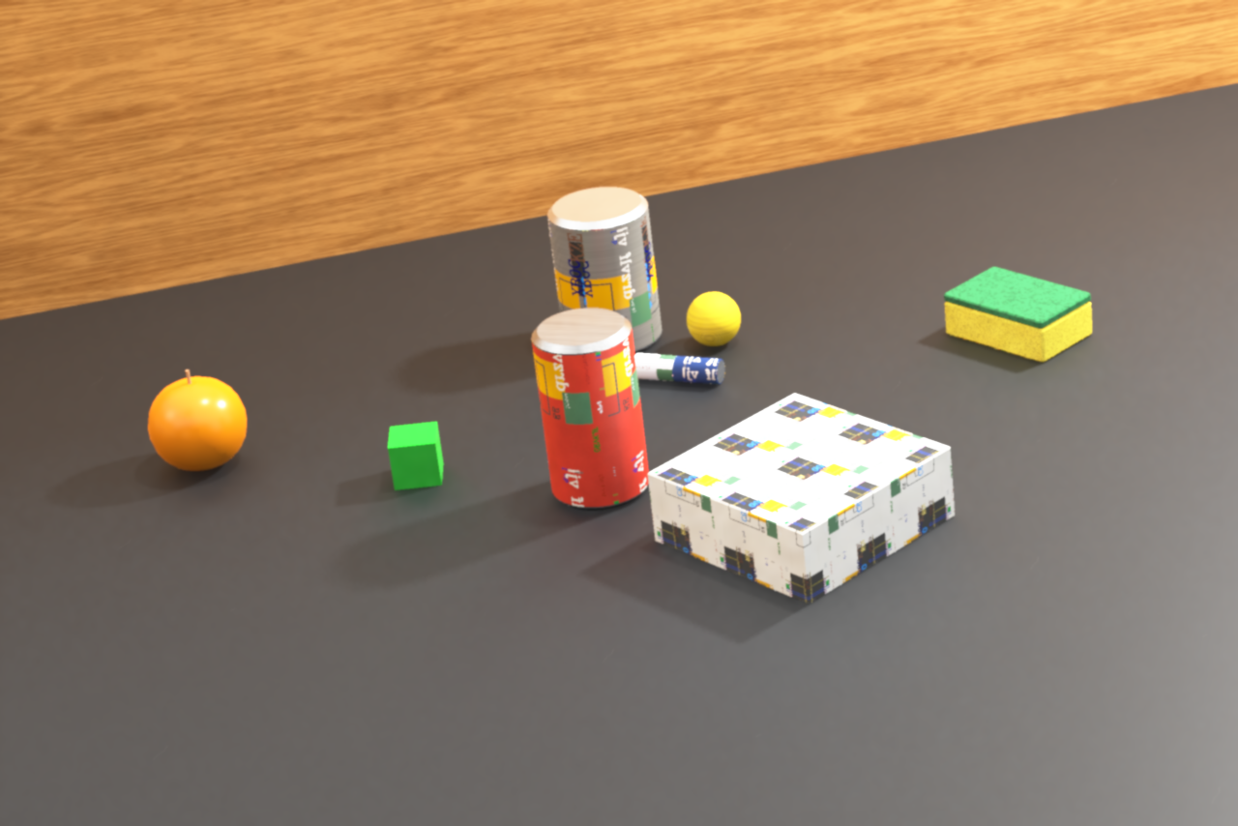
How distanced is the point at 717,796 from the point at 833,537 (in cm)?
23.5

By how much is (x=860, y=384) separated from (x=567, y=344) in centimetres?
27.2

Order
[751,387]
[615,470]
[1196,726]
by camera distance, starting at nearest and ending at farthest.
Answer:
1. [1196,726]
2. [615,470]
3. [751,387]

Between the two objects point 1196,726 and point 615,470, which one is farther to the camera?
point 615,470

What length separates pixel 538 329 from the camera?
189.6cm

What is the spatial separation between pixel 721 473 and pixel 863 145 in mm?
694

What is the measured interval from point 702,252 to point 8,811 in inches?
32.62

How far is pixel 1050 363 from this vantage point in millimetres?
2045

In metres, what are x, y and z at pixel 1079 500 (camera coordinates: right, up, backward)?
(0.298, -0.057, -1.862)

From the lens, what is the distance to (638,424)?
1.912m

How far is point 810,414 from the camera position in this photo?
6.236ft

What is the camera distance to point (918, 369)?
6.752ft

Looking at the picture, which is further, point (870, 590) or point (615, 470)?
point (615, 470)

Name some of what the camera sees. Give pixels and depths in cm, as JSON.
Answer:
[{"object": "can", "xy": [591, 408], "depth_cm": 188.3}, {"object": "block", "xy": [415, 456], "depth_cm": 196.8}]

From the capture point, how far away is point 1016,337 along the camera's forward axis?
2.052 metres

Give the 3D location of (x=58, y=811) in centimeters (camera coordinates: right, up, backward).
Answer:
(-32.4, -23.0, -166.5)

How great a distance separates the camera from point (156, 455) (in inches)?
81.47

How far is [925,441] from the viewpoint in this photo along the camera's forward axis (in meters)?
1.848
